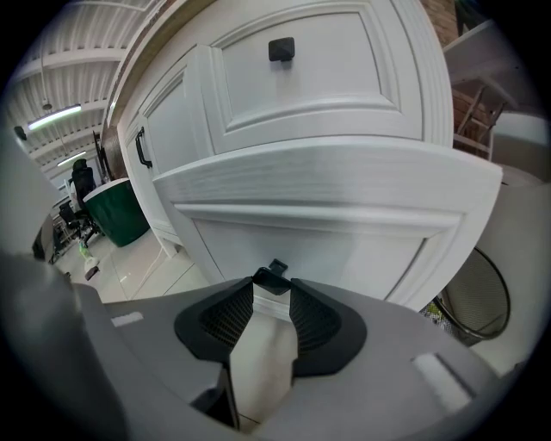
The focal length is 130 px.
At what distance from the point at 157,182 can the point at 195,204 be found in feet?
0.225

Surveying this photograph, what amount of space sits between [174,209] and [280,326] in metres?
0.403

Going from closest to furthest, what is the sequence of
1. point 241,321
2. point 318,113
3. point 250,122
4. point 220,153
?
point 241,321, point 318,113, point 250,122, point 220,153

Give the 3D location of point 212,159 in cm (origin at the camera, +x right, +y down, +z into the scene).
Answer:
(-5.1, -4.6, 9.5)

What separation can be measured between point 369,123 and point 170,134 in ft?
1.191

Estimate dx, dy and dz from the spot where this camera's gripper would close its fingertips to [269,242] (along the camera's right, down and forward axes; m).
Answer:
(0.003, -0.030, 0.007)

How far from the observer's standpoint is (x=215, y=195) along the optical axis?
4.19 inches

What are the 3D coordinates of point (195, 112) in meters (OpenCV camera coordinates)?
(-0.138, -0.183, 0.170)

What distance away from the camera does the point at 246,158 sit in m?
0.083

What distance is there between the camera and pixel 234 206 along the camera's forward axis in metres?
0.104

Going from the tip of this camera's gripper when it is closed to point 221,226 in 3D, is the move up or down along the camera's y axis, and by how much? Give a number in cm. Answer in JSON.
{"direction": "up", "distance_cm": 4.4}

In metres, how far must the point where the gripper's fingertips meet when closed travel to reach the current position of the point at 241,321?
0.041

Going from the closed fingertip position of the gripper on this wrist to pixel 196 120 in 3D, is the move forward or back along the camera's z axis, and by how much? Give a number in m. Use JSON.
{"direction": "forward", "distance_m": 0.071}

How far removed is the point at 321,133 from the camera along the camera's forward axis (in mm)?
133

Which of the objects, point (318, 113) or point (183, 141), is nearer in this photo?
point (318, 113)

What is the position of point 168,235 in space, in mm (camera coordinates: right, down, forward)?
(-467, 82, 476)

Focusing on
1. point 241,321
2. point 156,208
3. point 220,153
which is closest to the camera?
point 241,321

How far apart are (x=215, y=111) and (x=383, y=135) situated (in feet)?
0.762

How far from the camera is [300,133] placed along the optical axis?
0.142 metres

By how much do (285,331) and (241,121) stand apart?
0.492 meters

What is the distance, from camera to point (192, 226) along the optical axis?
136mm

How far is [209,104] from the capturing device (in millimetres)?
156

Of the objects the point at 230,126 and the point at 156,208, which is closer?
the point at 230,126

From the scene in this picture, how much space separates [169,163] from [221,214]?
29.4 centimetres

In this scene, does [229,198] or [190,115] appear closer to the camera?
[229,198]

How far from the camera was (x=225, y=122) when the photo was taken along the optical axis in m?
0.165

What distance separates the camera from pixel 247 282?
0.097 metres
